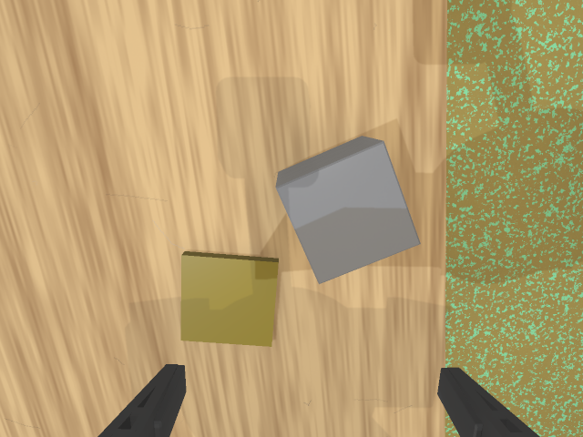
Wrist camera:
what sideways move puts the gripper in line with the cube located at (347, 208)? 1.5 centimeters right
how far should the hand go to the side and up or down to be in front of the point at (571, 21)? 12.0 centimeters right; 12.8 centimeters up
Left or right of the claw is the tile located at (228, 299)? Left
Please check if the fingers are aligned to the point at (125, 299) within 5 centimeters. No
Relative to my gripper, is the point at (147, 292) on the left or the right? Left
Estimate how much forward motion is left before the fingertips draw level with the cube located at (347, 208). Around 3.1 centimeters
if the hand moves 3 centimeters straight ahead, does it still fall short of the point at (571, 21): Yes
